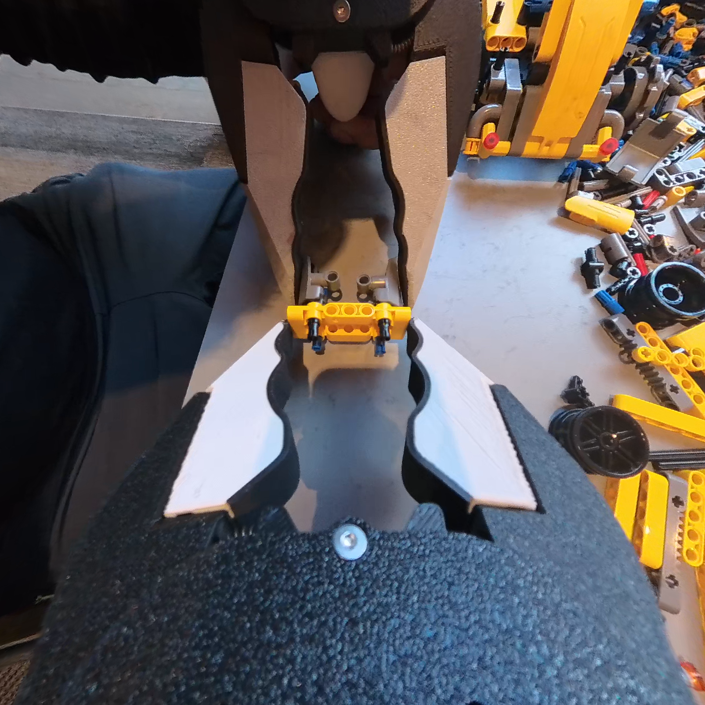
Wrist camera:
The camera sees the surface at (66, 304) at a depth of 254 millimetres.
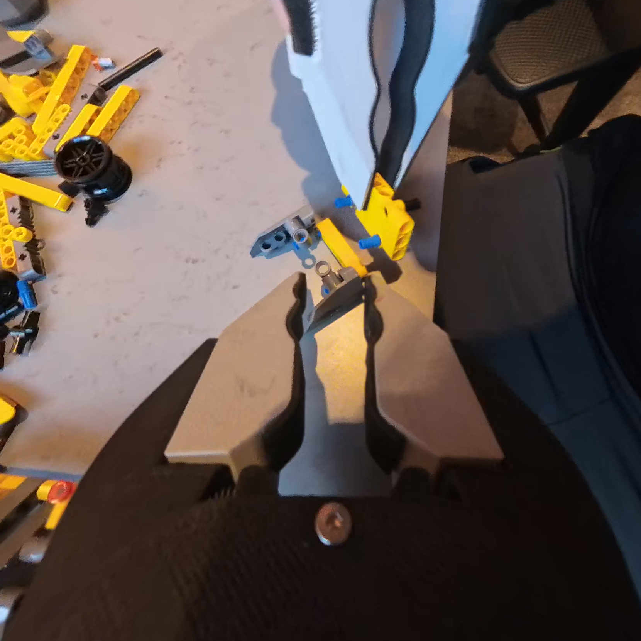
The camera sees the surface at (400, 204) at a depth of 128 millimetres.
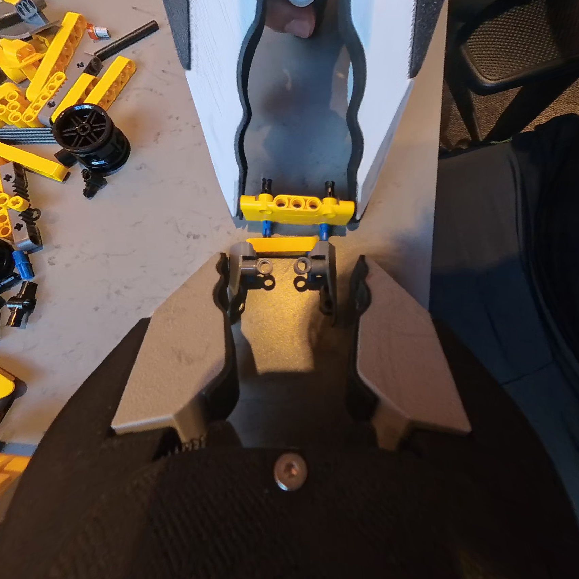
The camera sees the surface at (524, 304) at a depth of 247 millimetres.
